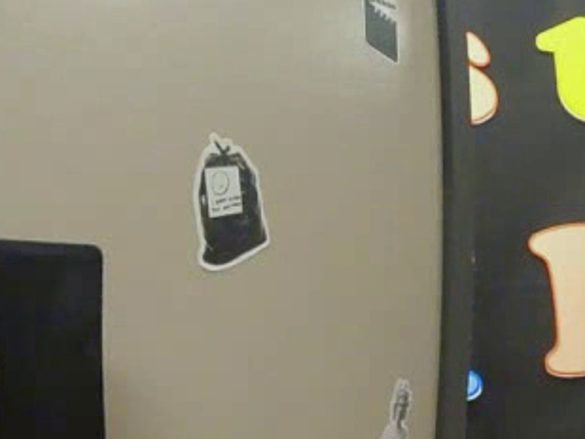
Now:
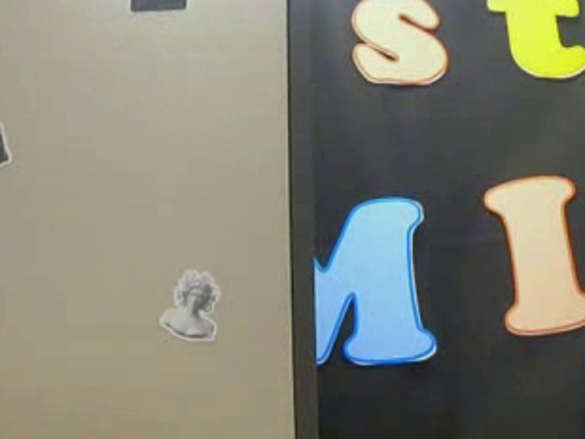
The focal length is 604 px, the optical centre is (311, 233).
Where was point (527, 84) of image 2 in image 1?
[573, 128]
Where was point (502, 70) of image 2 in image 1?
[550, 113]
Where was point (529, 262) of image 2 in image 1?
[570, 306]
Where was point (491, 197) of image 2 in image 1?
[536, 242]
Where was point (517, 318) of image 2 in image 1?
[557, 361]
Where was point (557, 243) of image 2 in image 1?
out of view
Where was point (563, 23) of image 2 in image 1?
out of view
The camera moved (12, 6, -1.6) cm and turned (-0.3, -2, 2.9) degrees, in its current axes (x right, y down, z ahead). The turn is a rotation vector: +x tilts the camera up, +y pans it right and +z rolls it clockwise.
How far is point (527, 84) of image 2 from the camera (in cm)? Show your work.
In image 1: (573, 128)
Lens distortion: too large to triangulate
Depth ≈ 108.9 cm
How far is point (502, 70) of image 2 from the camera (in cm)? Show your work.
In image 1: (550, 113)
Lens distortion: too large to triangulate
Depth ≈ 110.1 cm
